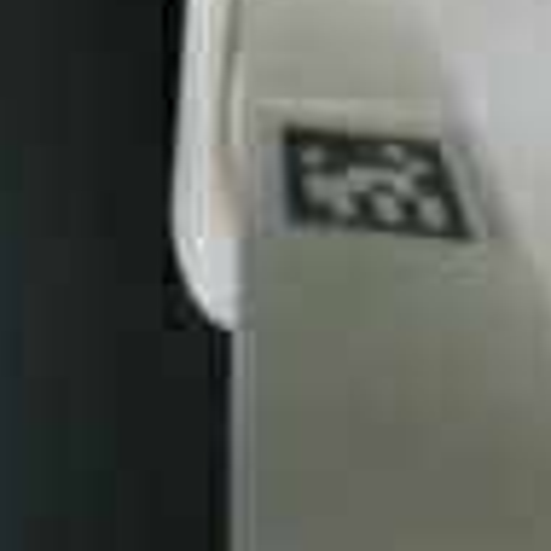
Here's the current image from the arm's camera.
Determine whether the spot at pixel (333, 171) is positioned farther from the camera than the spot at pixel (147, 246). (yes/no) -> No
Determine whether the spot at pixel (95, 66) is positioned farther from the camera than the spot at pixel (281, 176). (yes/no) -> Yes
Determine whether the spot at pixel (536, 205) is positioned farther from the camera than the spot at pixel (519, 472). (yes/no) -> Yes
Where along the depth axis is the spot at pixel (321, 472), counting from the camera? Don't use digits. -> Seven centimetres
